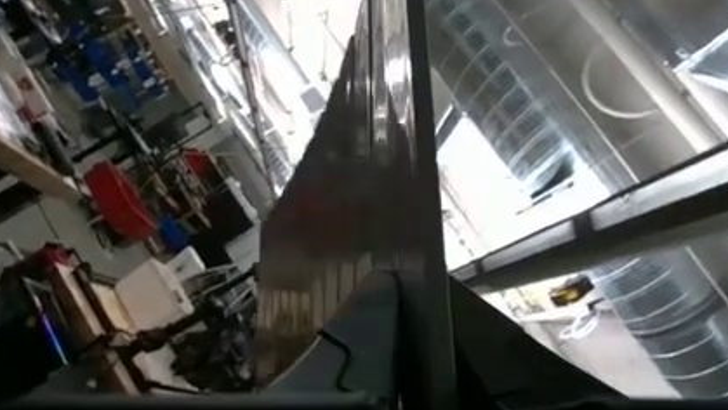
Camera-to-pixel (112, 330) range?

7.1 feet

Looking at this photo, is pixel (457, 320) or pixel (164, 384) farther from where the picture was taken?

pixel (164, 384)

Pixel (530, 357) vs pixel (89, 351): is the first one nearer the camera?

yes

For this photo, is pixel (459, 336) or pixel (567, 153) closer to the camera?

pixel (459, 336)

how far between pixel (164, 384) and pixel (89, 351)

1.1 feet

